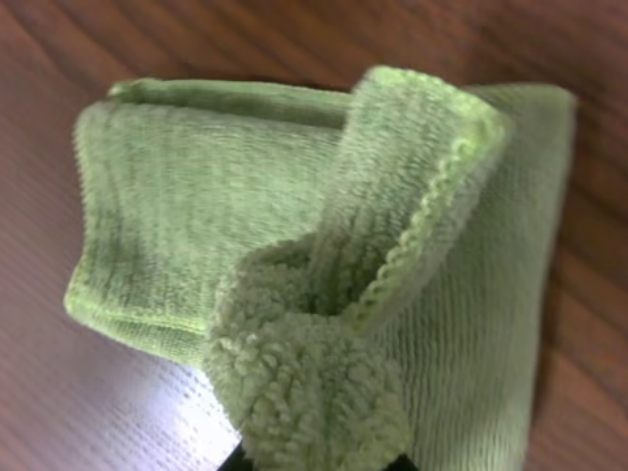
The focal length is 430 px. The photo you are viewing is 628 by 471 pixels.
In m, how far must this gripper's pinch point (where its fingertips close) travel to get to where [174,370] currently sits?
0.108

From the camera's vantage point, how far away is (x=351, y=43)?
15.4cm

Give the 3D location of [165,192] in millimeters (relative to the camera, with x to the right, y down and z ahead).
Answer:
(-57, -16, 163)

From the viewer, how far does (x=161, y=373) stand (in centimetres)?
18.4

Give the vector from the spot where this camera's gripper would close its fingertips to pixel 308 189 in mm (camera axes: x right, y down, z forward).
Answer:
(-1, -51, 53)

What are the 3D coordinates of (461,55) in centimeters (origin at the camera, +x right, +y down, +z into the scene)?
(5.1, -6.2, 14.7)

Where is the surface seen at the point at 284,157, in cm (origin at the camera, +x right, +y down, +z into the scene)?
(-1.0, -2.7, 14.7)

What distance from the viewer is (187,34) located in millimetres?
165

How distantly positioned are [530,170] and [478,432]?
0.090 meters

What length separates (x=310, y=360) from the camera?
7.5cm

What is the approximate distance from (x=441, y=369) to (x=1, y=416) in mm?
210

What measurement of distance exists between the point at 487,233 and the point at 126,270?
5.43 inches

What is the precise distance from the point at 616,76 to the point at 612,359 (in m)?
0.095

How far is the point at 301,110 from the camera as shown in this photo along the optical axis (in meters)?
0.155

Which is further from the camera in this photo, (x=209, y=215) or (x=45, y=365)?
(x=45, y=365)

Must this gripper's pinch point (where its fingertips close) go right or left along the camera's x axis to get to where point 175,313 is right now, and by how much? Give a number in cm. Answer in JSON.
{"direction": "left", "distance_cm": 5.5}

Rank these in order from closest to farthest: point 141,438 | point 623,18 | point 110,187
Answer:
point 623,18 → point 110,187 → point 141,438

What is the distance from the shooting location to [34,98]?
0.182 metres

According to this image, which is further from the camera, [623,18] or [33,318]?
[33,318]

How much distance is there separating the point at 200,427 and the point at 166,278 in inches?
2.66

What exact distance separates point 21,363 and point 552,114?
24.5 cm

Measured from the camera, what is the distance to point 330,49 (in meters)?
0.155

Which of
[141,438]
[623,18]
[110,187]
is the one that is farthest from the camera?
[141,438]

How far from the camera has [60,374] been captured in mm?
195

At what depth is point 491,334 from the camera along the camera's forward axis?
0.139 meters

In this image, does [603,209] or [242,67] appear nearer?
[603,209]

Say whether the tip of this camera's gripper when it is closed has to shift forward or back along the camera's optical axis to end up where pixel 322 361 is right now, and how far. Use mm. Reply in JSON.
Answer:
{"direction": "back", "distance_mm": 19}
